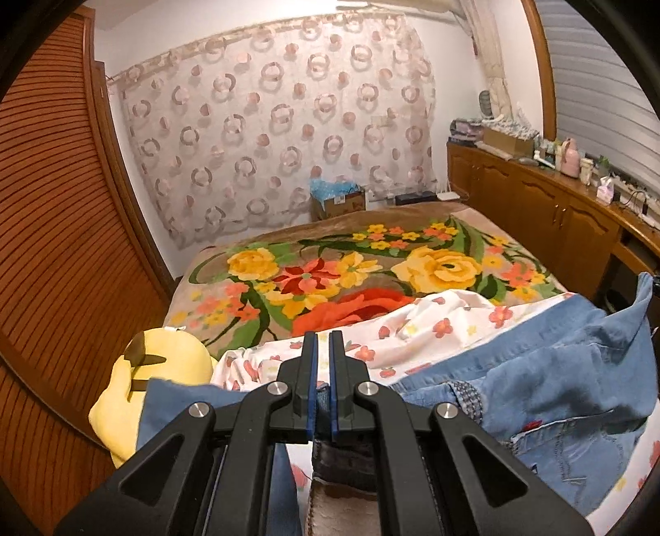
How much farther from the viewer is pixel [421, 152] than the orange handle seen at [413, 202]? This photo doesn't show any orange handle.
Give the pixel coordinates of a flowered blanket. [359, 268]
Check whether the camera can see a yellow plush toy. Yes
